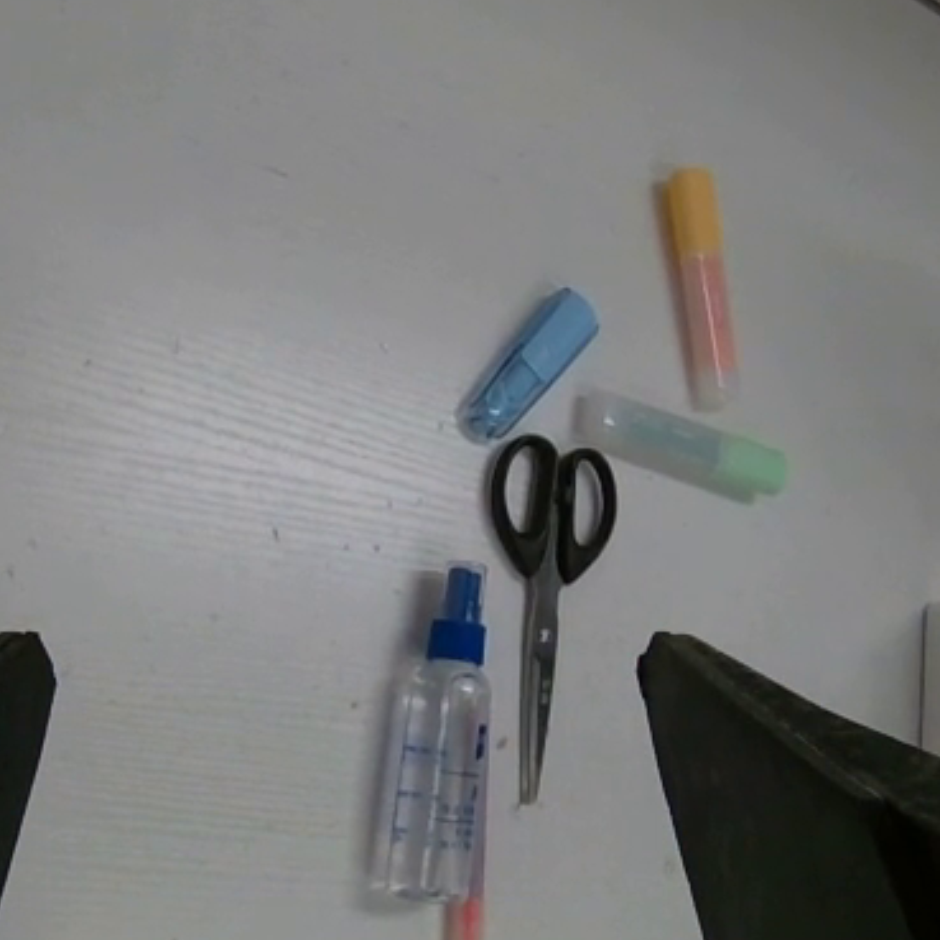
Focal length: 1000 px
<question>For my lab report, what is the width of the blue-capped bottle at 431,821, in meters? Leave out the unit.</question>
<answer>0.037</answer>
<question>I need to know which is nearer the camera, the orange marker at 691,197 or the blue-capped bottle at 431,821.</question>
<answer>blue-capped bottle</answer>
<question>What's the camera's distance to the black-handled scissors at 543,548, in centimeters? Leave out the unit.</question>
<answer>43.3</answer>
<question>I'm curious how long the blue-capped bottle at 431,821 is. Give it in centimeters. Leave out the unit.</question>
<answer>12.8</answer>
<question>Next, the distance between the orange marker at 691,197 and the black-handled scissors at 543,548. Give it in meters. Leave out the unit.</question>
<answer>0.197</answer>
